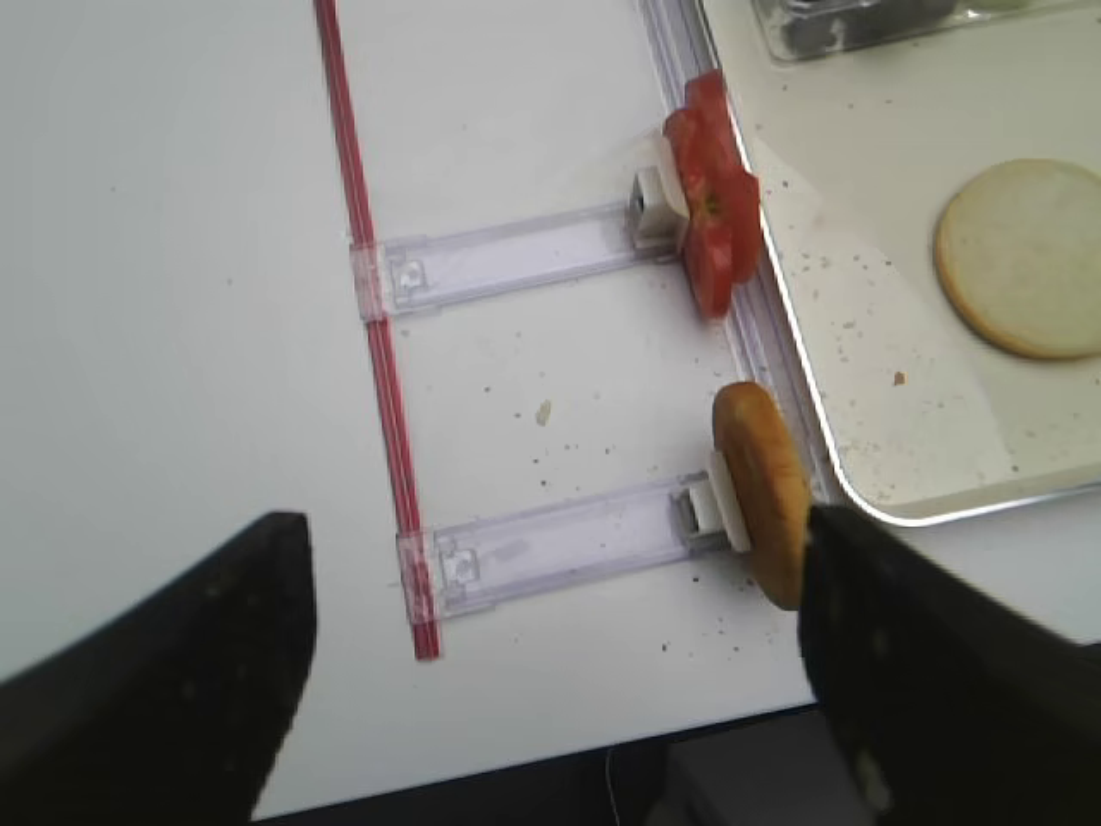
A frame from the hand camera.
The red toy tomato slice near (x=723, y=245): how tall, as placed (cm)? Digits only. 6.7
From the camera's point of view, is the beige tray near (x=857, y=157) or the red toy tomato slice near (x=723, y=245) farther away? beige tray
